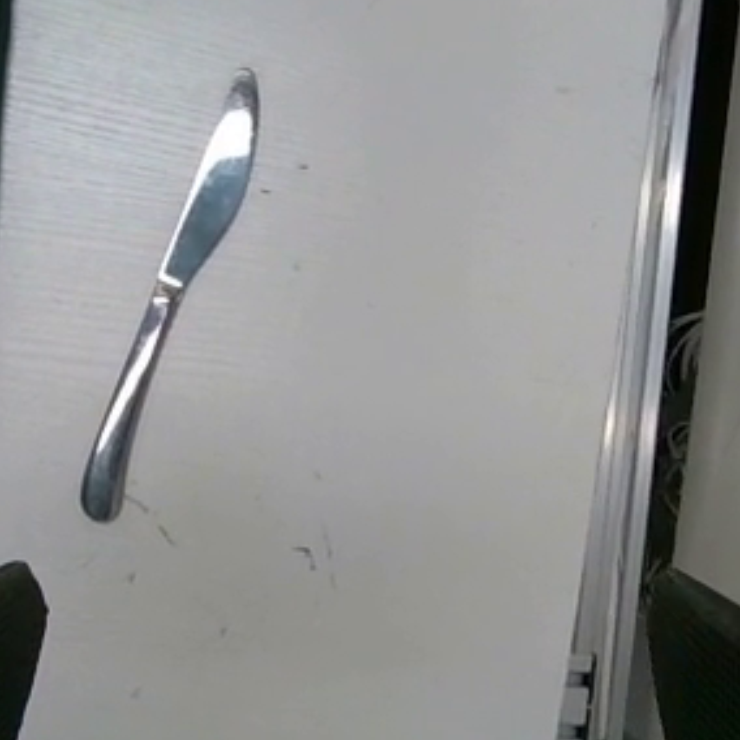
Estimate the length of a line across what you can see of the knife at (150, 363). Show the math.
Real size ≈ 21.9 cm
Opposite edges: (91, 518), (257, 90)
Size in pixels = √((257 - 91)² + (518 - 90)²) = 459 px
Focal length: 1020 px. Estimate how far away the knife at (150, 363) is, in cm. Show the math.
Depth = focal length · real size / size in pixels = 1020 · 21.9 / 459 = 48.7 cm
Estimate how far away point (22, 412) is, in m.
0.474
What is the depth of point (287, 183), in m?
0.494
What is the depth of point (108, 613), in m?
0.489
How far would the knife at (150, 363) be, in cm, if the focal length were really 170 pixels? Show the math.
Depth = focal length · real size / size in pixels = 170 · 21.9 / 459 = 8.1 cm
